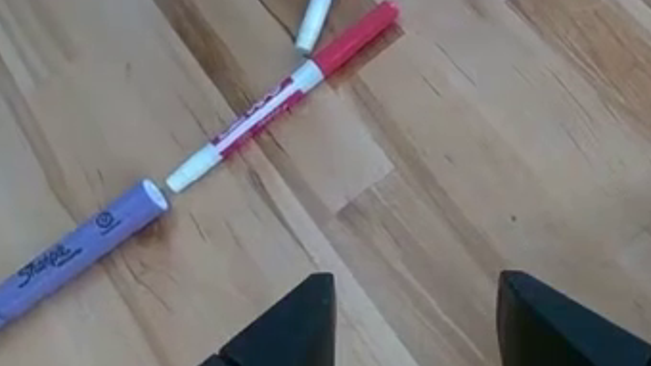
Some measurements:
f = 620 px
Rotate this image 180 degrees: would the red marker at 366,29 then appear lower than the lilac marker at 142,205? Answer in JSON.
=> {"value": "yes"}
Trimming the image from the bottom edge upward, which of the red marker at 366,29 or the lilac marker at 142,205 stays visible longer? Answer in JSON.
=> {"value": "the red marker"}
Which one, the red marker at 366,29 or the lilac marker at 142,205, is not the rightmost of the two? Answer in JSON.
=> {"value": "the lilac marker"}
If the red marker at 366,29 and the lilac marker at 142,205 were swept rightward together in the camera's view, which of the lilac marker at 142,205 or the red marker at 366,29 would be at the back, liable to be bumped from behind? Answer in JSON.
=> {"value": "the lilac marker"}
